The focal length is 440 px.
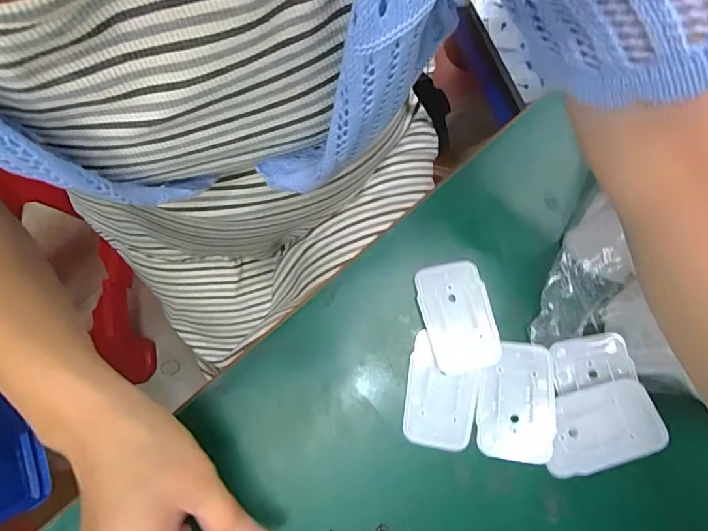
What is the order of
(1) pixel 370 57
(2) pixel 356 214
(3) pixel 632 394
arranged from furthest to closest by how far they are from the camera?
(2) pixel 356 214, (3) pixel 632 394, (1) pixel 370 57

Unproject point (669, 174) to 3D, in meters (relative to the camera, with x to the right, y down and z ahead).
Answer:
(0.131, -0.038, 0.184)

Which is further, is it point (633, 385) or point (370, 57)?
point (633, 385)

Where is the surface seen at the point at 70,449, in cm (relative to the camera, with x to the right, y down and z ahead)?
(-13.9, 9.0, 21.6)

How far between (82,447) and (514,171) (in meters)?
0.32

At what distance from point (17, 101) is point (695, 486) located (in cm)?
40.5

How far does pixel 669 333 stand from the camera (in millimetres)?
205

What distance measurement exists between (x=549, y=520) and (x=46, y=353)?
30.2cm

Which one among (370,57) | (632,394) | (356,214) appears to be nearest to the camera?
(370,57)

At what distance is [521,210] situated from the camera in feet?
1.06

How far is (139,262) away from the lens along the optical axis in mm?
476

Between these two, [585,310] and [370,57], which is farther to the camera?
[585,310]

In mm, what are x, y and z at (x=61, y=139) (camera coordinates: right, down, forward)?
(-138, -60, 209)

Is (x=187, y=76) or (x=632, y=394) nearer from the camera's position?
(x=187, y=76)

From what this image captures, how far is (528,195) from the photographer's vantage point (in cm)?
32.2

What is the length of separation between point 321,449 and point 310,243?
7.78 inches

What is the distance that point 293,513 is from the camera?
10.43 inches

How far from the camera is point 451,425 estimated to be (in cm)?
27.7

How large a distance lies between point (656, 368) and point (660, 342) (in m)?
0.01

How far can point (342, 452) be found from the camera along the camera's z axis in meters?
0.27

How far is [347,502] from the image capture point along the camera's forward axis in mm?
267

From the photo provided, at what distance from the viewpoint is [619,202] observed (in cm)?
21.2

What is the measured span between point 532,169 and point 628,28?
0.18 m
